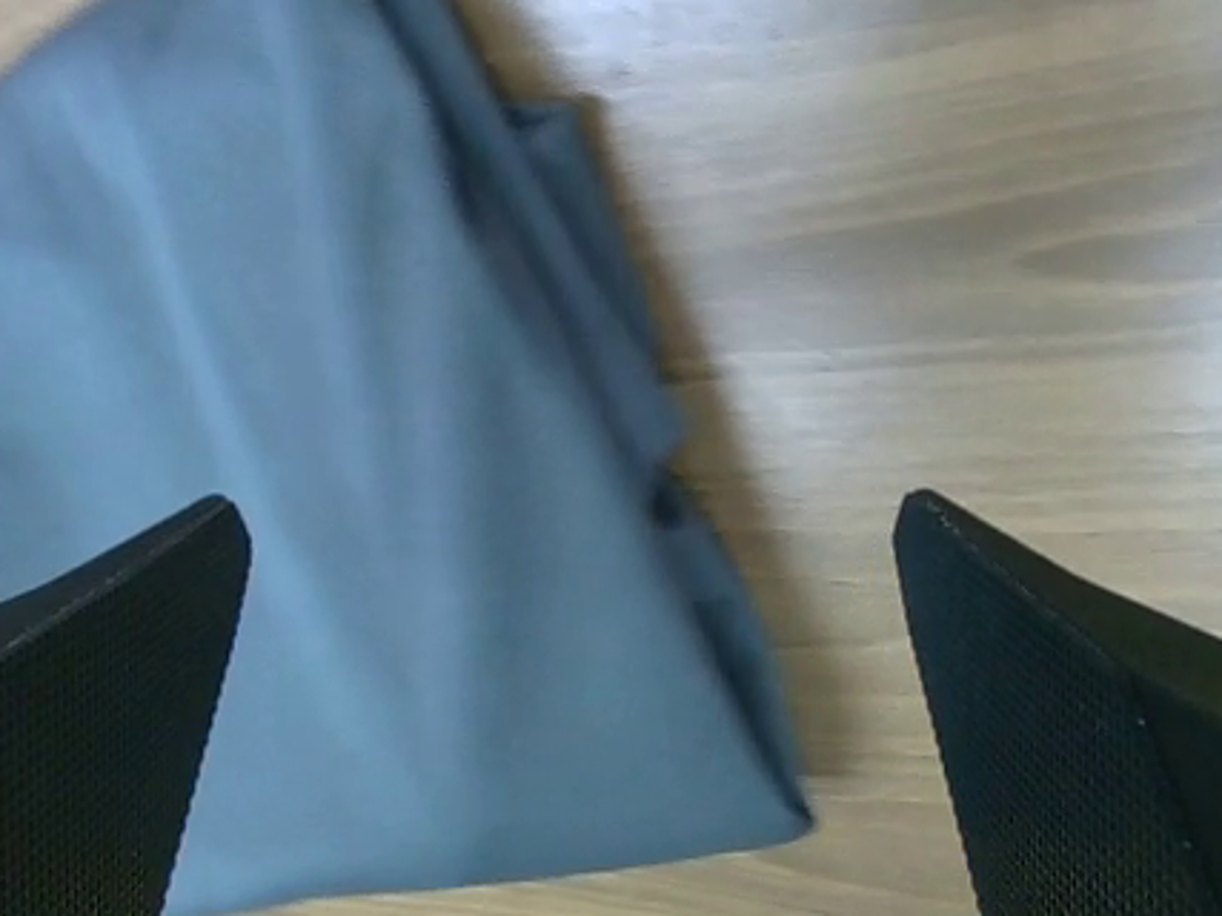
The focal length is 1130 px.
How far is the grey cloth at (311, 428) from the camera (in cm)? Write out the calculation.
Actual span ≈ 22.6 cm
Edge pixels: (40, 42), (618, 865)
Span in the image = √((618 - 40)² + (865 - 42)²) = 1006 px
Depth = focal length · actual span / span in the image = 1130 · 22.6 / 1006 = 25.4 cm
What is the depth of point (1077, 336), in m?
0.207
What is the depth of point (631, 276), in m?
0.233
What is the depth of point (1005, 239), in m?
0.205
